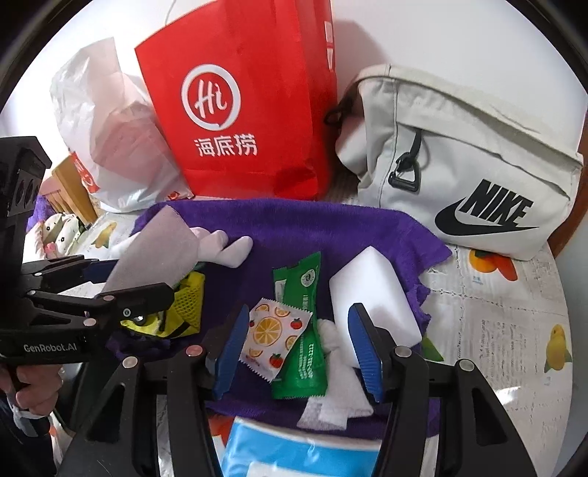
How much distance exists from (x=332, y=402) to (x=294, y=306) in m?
0.086

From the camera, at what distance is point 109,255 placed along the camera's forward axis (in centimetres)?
28.1

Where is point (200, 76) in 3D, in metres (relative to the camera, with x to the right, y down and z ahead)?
(-0.107, -0.188, 0.175)

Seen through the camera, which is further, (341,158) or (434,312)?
(341,158)

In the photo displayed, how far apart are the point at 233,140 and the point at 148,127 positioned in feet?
0.620

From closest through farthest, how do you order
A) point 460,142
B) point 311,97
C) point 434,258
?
point 460,142
point 311,97
point 434,258

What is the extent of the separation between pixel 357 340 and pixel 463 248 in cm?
21.8

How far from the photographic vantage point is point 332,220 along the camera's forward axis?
0.237 metres

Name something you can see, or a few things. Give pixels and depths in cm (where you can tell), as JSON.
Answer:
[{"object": "yellow mesh pouch", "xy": [183, 303]}, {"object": "orange-print sachet", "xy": [271, 338], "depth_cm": 16.6}, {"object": "green sachet", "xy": [300, 330], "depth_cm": 16.3}, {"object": "white sponge block", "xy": [375, 300], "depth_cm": 13.9}, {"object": "pale Nike bag", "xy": [477, 157], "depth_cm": 14.9}, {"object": "white rag", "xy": [342, 371], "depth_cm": 13.5}]

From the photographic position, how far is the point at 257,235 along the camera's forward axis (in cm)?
25.9

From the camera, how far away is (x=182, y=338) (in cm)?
18.6

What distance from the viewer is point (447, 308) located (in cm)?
18.4

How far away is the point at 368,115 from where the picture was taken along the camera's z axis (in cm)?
18.9

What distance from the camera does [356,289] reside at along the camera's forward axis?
0.159 m

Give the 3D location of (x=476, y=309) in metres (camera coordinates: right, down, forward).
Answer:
(0.184, 0.062, 0.176)

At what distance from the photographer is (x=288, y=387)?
0.143m

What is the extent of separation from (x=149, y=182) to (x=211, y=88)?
197 millimetres

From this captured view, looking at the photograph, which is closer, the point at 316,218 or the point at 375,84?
the point at 375,84
